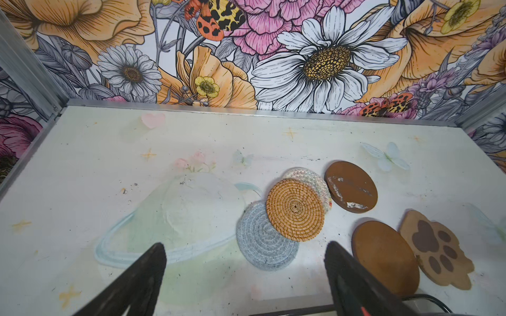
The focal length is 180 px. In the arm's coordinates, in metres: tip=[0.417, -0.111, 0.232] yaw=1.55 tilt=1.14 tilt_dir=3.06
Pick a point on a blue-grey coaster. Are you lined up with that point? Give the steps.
Blue-grey coaster: pixel (266, 240)
Going straight down, the gripper lands at: (226, 286)
Gap right in the image: about 0.064 m
Gap up in the image: about 0.059 m
Image right, in the arm's axes = (cos(yaw), sin(yaw)) = (cos(1.55), sin(1.55)) = (0.021, 1.000)
Image up, in the arm's axes = (-sin(yaw), cos(yaw)) = (-1.000, 0.021)
Move = gap right * image right + gap up * image up = 0.064 * (0.021, 1.000) + 0.059 * (-1.000, 0.021) = (-0.058, 0.065) m
Target = tip + move = (0.417, -0.111) + (-0.058, 0.065) = (0.359, -0.046) m
Length of the move = sqrt((-0.058)^2 + 0.065^2) = 0.087 m
Lined up (within 0.02 m)? 0.087 >= 0.02, so no
